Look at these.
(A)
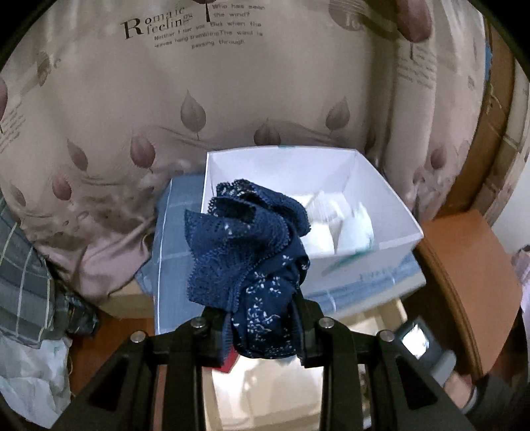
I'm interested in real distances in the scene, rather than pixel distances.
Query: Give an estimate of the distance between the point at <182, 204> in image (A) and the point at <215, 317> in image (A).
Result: 36.2cm.
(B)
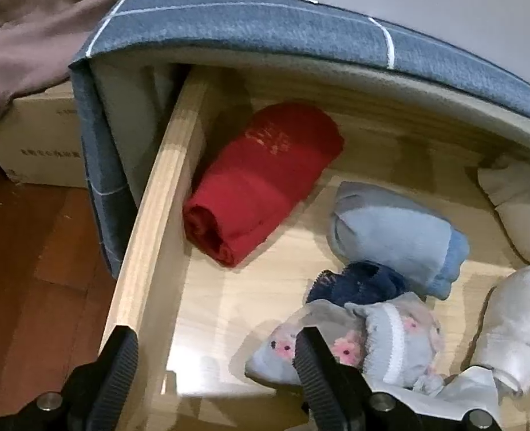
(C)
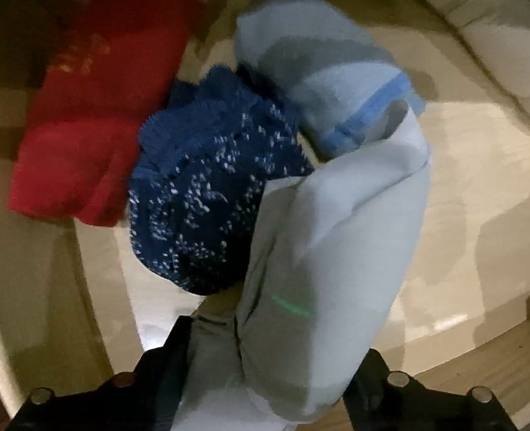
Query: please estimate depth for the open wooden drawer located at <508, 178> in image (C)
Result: 15.6cm.
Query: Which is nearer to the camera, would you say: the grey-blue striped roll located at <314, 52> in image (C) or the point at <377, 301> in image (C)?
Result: The point at <377, 301> in image (C).
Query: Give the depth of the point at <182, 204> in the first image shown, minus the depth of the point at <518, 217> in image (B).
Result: 15.7cm.
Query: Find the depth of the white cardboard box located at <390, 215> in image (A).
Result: 29.0cm.
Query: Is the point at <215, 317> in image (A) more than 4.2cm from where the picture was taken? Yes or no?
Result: Yes.
